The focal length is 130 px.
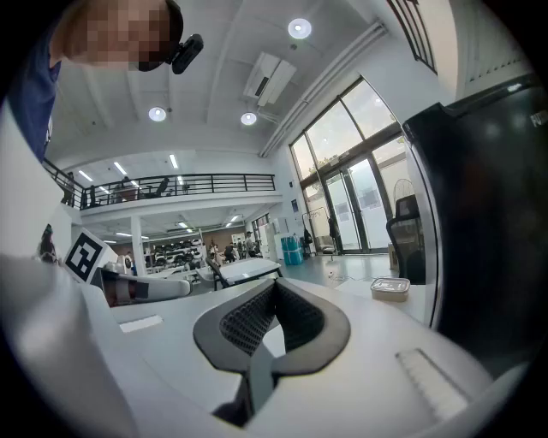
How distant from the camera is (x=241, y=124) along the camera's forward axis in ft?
15.335

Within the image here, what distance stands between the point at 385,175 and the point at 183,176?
622.3 cm

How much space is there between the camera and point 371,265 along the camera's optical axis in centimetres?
220.1

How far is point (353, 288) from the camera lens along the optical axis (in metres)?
0.569

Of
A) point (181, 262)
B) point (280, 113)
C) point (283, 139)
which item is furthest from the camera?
point (283, 139)

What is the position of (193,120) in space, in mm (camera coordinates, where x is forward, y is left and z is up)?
(4023, 3332, 3871)

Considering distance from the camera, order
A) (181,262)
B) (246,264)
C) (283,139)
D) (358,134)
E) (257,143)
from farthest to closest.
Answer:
1. (257,143)
2. (283,139)
3. (181,262)
4. (358,134)
5. (246,264)

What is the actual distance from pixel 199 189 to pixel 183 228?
2.552m

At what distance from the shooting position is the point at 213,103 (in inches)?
138.21

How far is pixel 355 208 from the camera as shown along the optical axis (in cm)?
310.7

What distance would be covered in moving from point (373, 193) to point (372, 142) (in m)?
1.249

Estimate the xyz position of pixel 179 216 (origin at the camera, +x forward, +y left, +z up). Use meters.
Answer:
(5.007, 4.326, -0.090)

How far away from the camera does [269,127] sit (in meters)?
4.945

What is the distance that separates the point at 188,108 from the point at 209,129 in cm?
127.3

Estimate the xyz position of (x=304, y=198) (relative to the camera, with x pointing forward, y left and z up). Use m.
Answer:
(4.669, -1.063, 0.592)

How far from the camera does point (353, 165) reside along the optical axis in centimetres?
299.8

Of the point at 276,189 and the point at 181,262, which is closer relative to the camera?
the point at 181,262

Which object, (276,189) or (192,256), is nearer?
(192,256)

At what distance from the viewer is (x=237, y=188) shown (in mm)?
4905

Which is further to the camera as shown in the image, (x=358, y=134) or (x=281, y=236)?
(x=281, y=236)

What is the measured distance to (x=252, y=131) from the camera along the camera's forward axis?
201.62 inches

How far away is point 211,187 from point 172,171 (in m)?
2.313

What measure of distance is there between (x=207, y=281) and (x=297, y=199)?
12.403 ft
